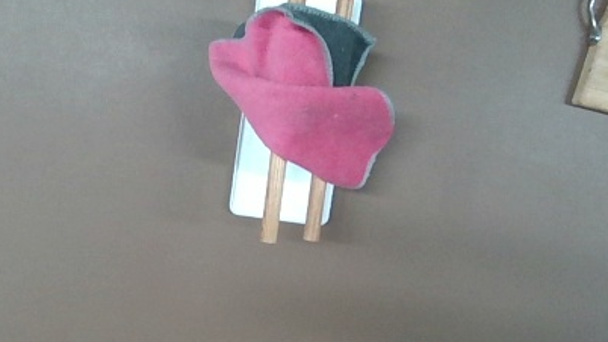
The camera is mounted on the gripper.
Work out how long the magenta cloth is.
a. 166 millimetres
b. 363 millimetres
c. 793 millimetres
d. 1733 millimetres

a

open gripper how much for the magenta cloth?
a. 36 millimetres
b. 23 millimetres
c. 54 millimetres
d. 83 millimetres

d

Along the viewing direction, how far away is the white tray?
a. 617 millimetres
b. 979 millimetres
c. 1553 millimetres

a

